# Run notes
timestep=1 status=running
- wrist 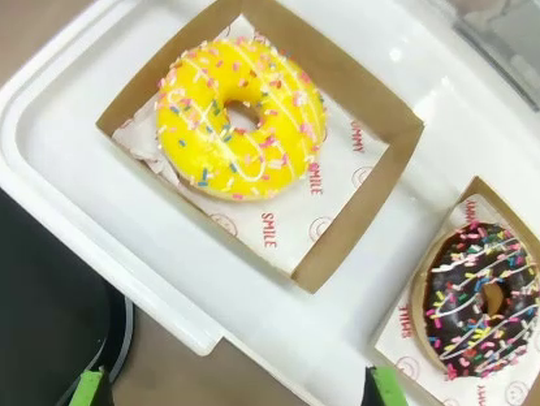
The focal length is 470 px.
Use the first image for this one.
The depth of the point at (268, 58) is 24.9 centimetres.
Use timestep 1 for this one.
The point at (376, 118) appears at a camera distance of 28.2 centimetres.
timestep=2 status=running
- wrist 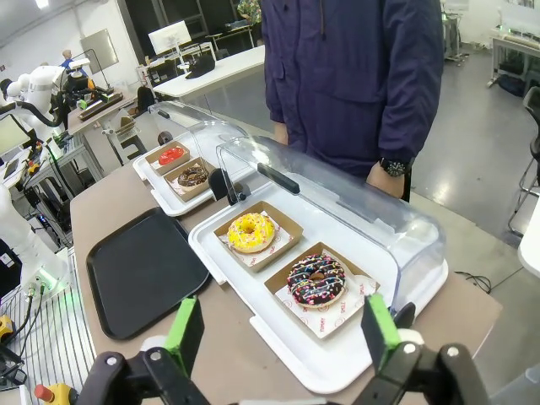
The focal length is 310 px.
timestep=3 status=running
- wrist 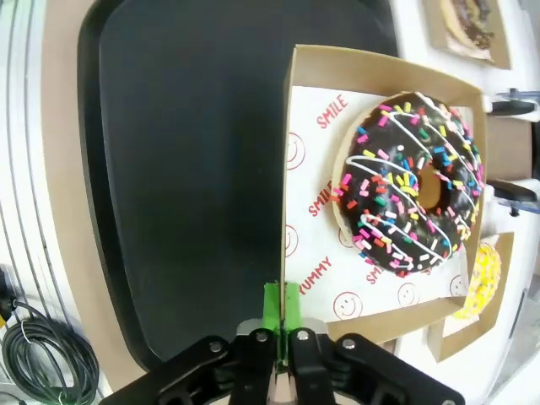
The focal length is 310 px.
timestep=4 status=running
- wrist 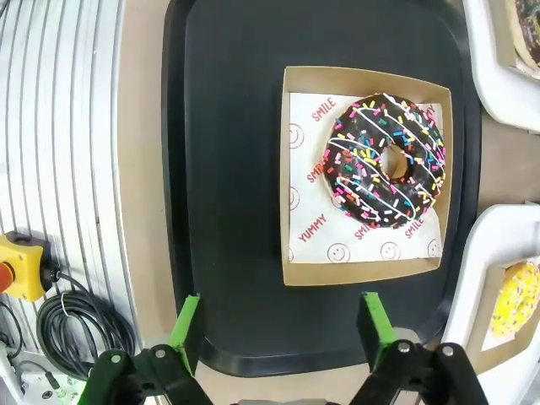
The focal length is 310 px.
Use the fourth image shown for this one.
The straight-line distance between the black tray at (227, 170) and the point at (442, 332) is 26.8 centimetres.
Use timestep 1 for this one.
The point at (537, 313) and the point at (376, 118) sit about 15.9 centimetres from each other.
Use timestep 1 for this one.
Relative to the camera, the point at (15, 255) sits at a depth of 23.0 centimetres.
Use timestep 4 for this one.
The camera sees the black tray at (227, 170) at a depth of 22.1 centimetres.
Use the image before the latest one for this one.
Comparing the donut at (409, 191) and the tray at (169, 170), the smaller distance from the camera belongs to the donut.
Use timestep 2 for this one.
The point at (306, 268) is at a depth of 47.8 centimetres.
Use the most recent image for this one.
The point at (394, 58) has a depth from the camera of 21.6 centimetres.
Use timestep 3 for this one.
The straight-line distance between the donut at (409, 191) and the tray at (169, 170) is 16.2 centimetres.
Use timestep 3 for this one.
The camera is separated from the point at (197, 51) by 20.0 centimetres.
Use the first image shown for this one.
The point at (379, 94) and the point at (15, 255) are 23.0 centimetres apart.
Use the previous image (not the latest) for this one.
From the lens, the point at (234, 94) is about 21.3 centimetres away.
